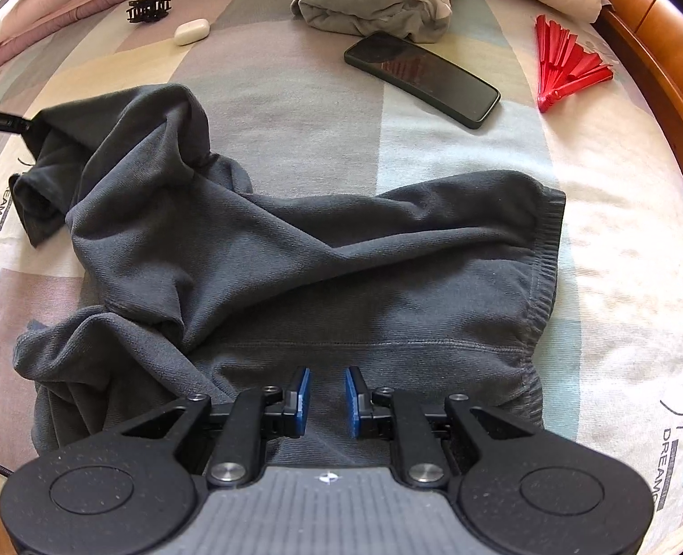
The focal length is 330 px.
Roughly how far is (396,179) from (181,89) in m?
0.183

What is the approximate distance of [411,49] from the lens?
30.0cm

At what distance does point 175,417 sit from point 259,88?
1.009 ft

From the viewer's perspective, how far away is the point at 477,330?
0.642 feet

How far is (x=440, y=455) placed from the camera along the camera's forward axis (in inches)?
2.40

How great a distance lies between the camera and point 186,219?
220mm

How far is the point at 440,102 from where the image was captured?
272 millimetres

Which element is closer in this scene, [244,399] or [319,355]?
[244,399]

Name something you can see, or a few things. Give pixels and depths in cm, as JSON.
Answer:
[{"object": "dark grey sweatshirt", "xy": [322, 268], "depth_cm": 20.8}, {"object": "bed", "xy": [609, 268], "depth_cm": 22.9}, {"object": "red folding fan", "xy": [569, 66], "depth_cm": 31.0}, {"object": "phone", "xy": [423, 77], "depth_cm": 28.2}]

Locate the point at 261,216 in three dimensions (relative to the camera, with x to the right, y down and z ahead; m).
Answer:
(-0.053, -0.041, 0.219)

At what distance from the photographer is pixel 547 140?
275mm

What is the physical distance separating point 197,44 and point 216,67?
8.0cm

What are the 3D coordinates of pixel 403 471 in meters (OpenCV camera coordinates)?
(0.012, 0.038, 0.057)

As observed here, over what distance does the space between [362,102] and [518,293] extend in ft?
0.693

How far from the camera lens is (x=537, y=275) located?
21.0 cm

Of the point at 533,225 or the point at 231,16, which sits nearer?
the point at 533,225

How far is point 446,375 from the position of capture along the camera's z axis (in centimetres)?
18.7
